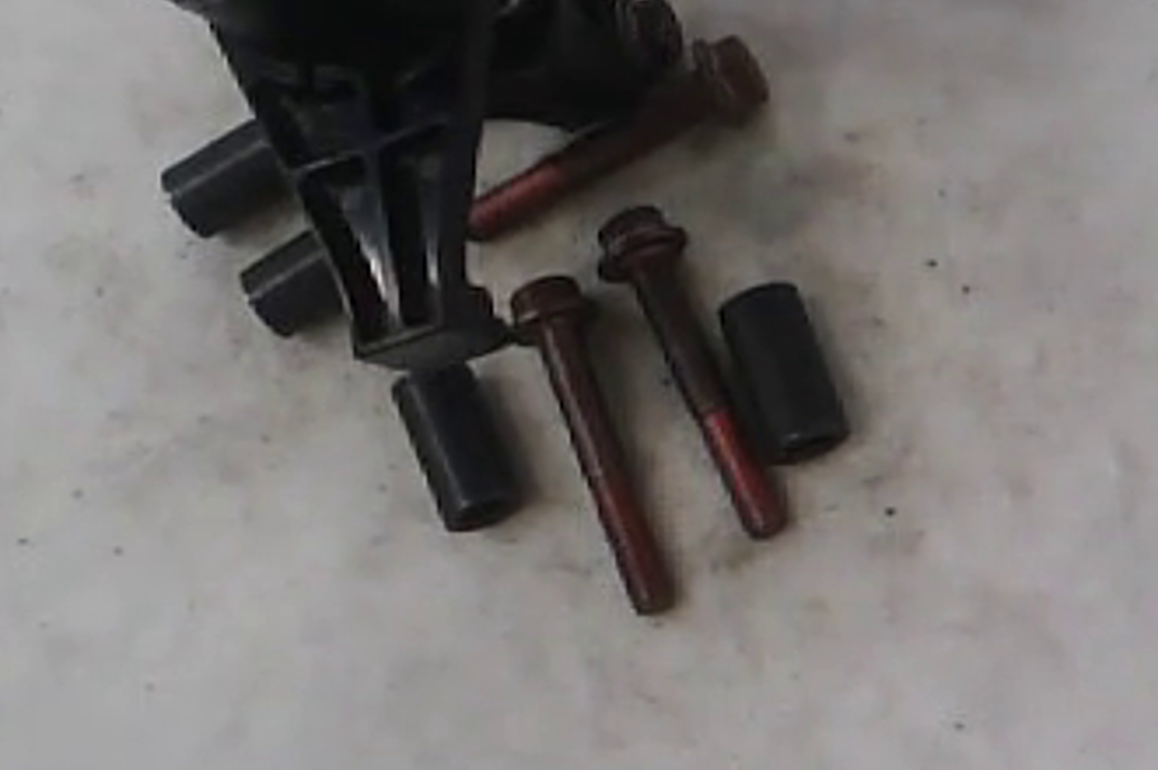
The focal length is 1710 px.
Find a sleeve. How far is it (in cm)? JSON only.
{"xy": [778, 376], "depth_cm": 34.4}
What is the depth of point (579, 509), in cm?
36.5
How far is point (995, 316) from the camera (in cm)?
34.9
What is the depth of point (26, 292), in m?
0.414
